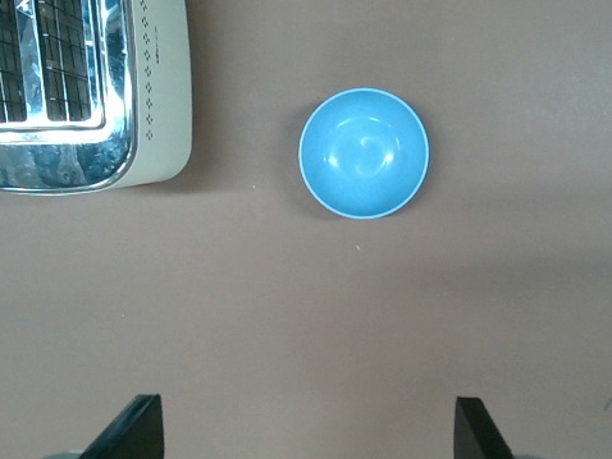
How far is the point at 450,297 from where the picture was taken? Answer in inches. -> ~22.9 inches
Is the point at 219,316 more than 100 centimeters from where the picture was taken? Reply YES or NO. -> NO
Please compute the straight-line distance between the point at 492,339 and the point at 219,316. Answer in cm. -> ~33.2 centimeters
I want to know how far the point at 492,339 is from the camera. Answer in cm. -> ~58.5 centimeters
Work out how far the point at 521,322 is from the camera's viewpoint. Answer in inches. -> ~22.8 inches
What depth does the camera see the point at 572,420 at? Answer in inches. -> ~23.3 inches
